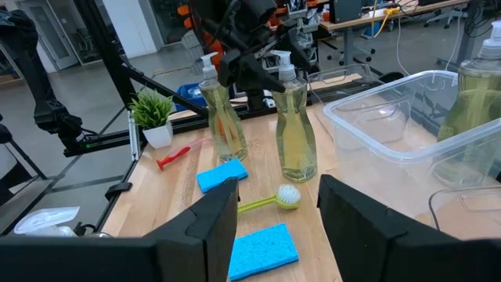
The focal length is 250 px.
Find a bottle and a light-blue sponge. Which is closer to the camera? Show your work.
Bottle: at (296, 144), depth ≈ 46.7 cm
Light-blue sponge: at (211, 177), depth ≈ 55.0 cm
Depths: 46.7 < 55.0
Closer to the camera: bottle
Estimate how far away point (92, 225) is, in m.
0.510
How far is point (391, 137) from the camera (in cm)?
51.8
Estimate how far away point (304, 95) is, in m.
0.428
